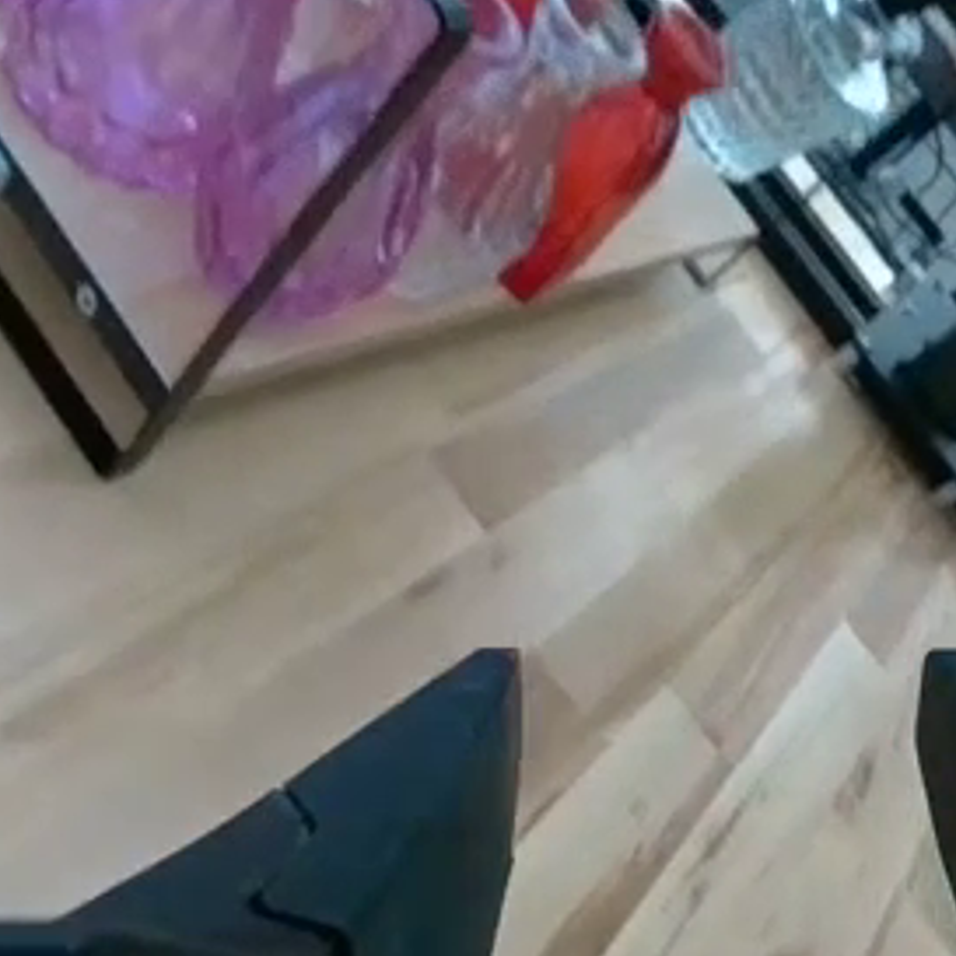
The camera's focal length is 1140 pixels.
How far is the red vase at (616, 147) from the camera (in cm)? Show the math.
Real size ≈ 11.6 cm
Endpoints: (505, 284), (711, 31)
Apparent size = √((711 − 505)² + (284 − 31)²) = 326 px
Depth = focal length × real size / apparent size = 1140 × 11.6 / 326 = 40.6 cm
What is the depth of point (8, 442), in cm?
31.1
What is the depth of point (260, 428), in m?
0.38
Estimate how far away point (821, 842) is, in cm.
46.3
